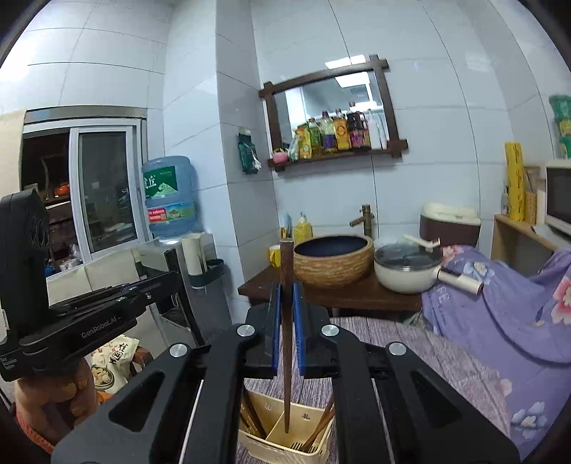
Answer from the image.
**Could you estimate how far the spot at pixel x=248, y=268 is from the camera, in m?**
About 1.094 m from the camera.

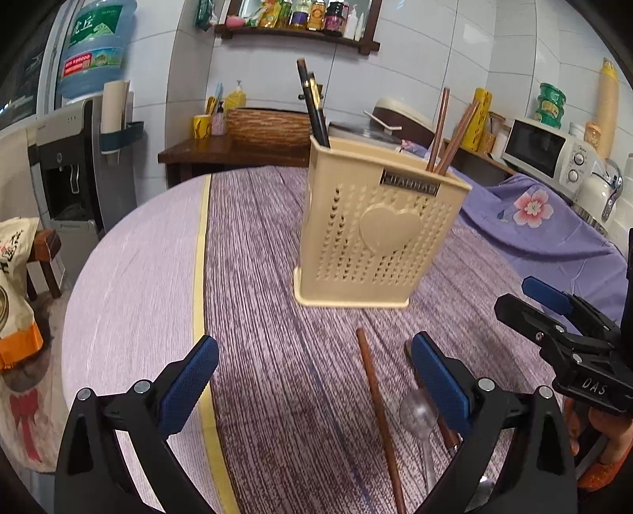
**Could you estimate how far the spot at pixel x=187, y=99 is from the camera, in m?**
About 0.728 m from the camera.

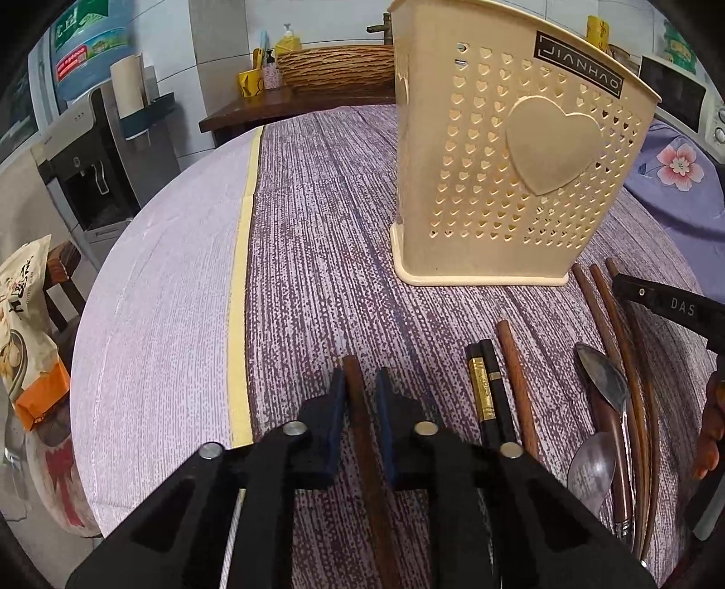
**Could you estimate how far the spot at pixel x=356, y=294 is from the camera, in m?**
About 0.163 m from the camera.

